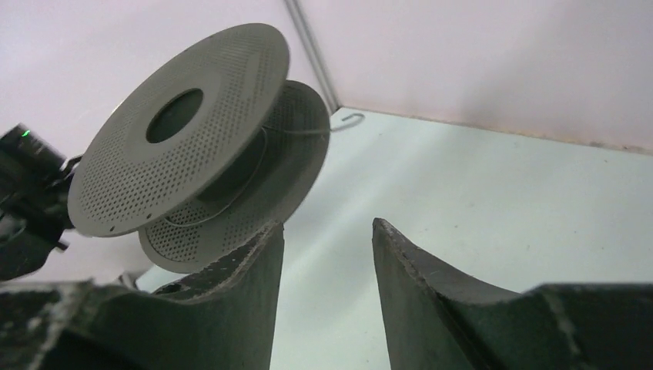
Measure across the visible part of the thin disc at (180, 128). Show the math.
Real size: about 18.5 cm
Opposite edges: (79, 231), (278, 31)
Size in the image = sqrt((278 - 79)^2 + (231 - 31)^2) = 282 px
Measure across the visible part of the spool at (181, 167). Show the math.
Real size: about 18.6 cm
Opposite edges: (79, 231), (311, 88)
Size in the image = sqrt((311 - 79)^2 + (231 - 88)^2) = 273 px
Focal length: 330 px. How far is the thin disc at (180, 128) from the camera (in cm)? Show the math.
Distance = focal length * real size / size in the image = 330 * 18.5 / 282 = 21.6 cm
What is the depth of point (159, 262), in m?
0.25
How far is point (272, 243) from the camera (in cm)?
11.5
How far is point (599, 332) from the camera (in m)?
0.03
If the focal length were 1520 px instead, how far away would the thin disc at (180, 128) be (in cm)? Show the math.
Distance = focal length * real size / size in the image = 1520 * 18.5 / 282 = 99.7 cm
